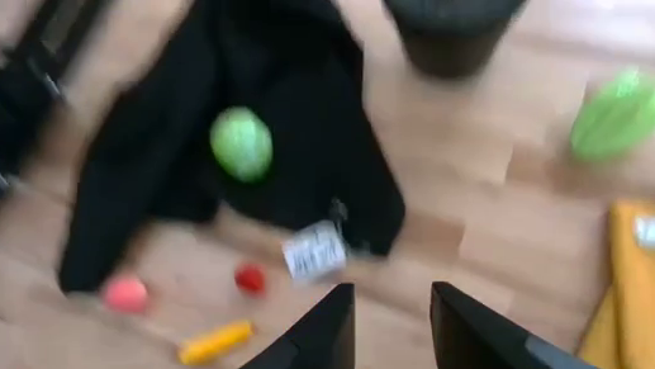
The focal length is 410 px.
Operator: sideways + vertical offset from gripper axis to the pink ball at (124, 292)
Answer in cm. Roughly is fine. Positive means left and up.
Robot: 21, -12
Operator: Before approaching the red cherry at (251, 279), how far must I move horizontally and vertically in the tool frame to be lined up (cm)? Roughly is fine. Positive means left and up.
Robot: 10, -10
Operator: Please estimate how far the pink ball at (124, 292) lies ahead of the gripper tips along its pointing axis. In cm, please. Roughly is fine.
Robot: 21
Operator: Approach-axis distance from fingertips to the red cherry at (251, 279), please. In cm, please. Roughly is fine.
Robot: 21
